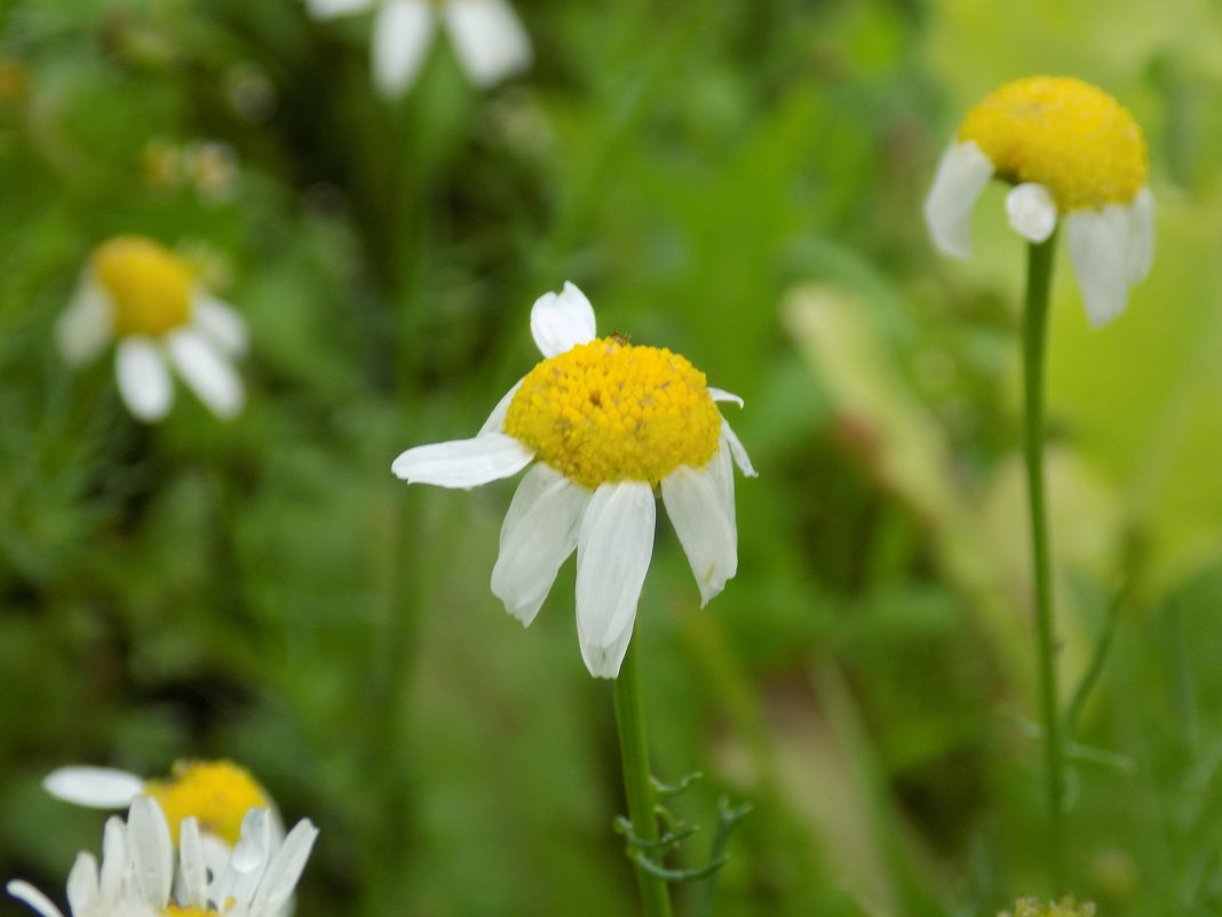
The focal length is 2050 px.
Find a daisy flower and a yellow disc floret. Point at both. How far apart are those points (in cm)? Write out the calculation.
Daisy flower: pixel (600, 474), depth ~ 8.7 cm
Yellow disc floret: pixel (615, 413), depth ~ 8.7 cm
Difference in the image plane ~ 0.3 cm
Depth difference = 8.7 - 8.7 = 0.0 cm
Straight-line distance = sqrt(difference in the image plane**2 + depth difference**2) = sqrt(0.3**2 + 0.0**2) = 0.3 cm
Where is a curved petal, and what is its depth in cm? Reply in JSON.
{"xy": [611, 571], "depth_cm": 8.5}
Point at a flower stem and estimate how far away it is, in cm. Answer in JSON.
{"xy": [1042, 539], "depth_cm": 10.1}
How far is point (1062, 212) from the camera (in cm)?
10.1
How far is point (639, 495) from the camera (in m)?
0.087
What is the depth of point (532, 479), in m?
0.088
